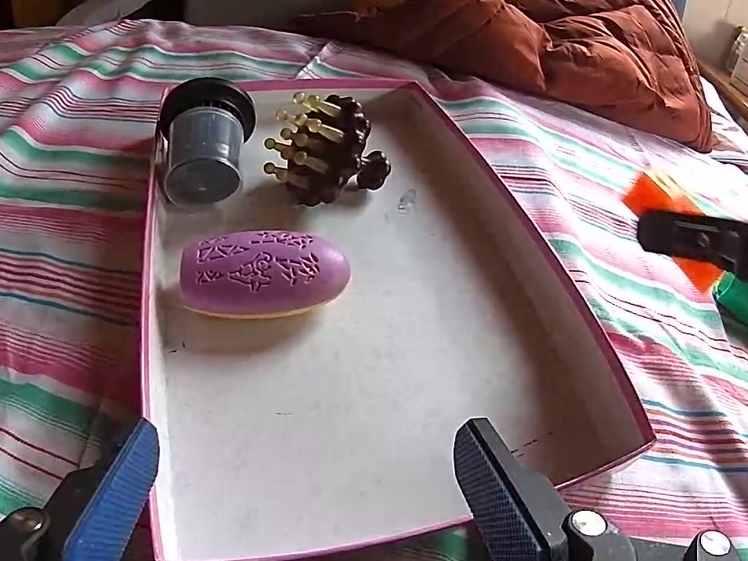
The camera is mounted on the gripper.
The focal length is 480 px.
From the camera, which is not to the right of the other, the dark massage comb or the black lid?
Answer:
the black lid
Moving the center of a region of interest from the black lid over to the dark massage comb, is the horizontal move to the right or left?
Answer:
right
